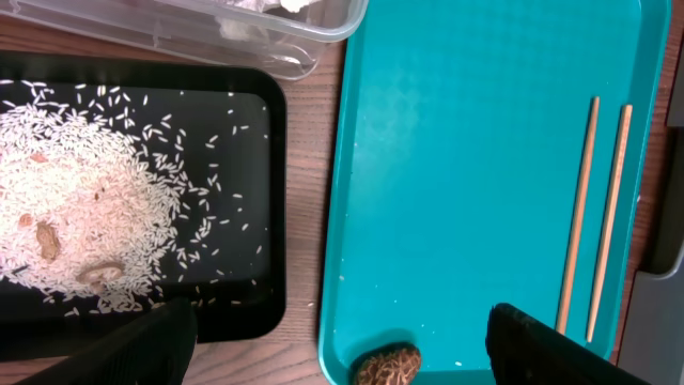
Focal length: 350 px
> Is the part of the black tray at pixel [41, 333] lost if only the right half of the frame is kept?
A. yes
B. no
A.
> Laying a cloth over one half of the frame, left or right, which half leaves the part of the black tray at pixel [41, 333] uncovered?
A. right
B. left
A.
